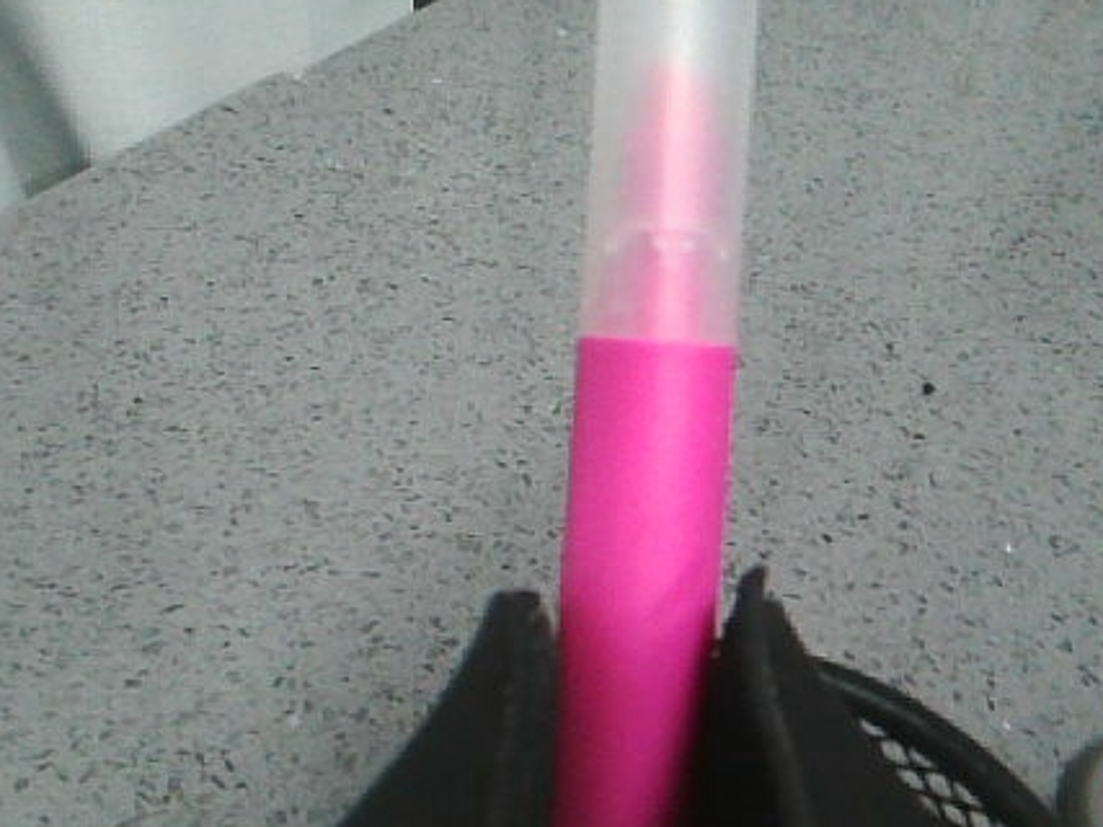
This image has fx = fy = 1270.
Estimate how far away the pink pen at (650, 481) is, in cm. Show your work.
Physical span ≈ 1.3 cm
Endpoints: (571, 476), (726, 486)
Span in the image = √((726 - 571)² + (486 - 476)²) = 155 px
Distance = focal length · physical span / span in the image = 1270 · 1.3 / 155 = 10.7 cm
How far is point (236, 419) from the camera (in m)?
0.30
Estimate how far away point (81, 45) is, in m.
0.35
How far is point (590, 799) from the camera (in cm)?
10.1
